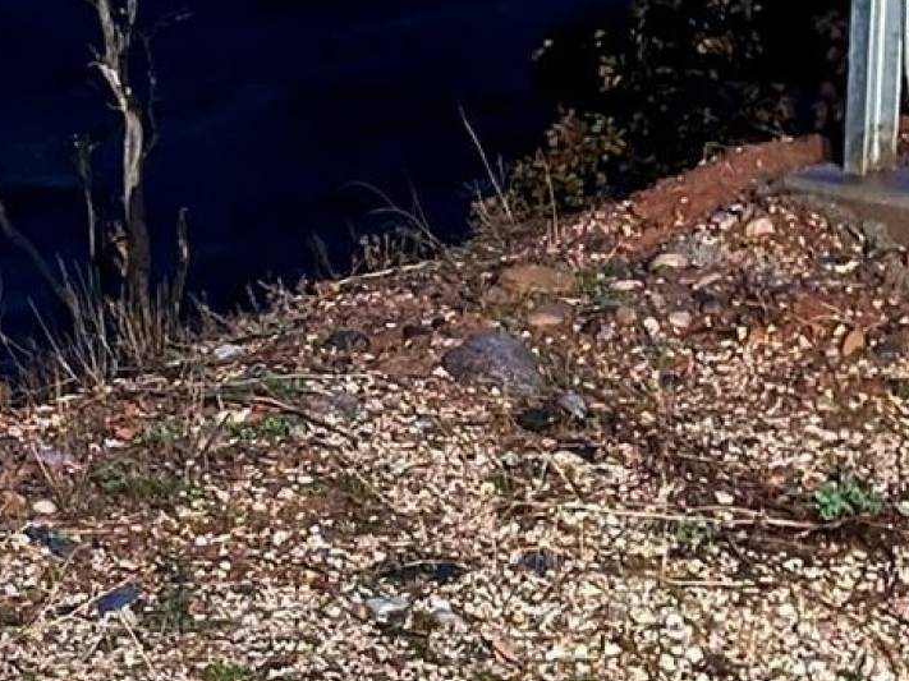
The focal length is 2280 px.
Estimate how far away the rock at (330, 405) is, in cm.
580.5
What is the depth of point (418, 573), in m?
5.004
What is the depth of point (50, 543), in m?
5.215
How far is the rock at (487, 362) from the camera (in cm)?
598.0
